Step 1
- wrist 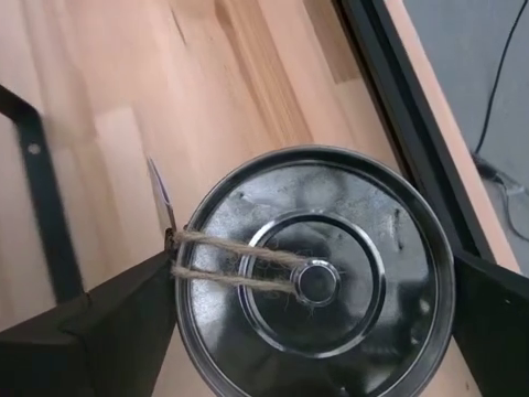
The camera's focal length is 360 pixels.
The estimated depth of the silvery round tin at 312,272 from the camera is 10.7 centimeters.
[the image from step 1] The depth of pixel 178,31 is 21.4 centimeters.
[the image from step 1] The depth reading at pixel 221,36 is 21.3 centimeters.
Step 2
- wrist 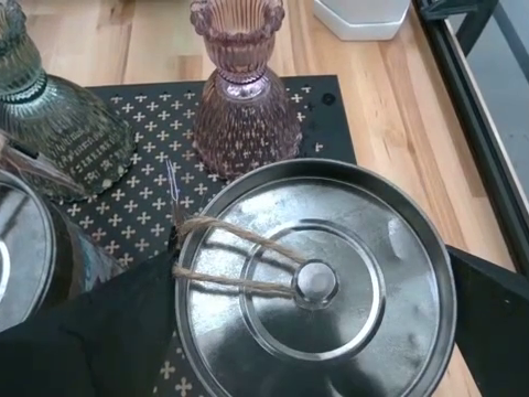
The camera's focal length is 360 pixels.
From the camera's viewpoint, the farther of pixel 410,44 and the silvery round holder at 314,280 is pixel 410,44.
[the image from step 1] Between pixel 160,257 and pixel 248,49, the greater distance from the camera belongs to pixel 248,49.
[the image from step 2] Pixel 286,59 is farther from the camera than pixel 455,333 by 35.3 centimeters.
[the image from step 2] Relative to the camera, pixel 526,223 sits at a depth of 33.1 centimeters.
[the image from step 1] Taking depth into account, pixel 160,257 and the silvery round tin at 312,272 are 4.4 centimeters apart.
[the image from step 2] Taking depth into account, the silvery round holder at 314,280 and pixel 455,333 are 3.9 centimeters apart.
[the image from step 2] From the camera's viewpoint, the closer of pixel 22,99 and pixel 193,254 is pixel 193,254.
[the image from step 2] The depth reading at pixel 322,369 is 9.6 centimeters.
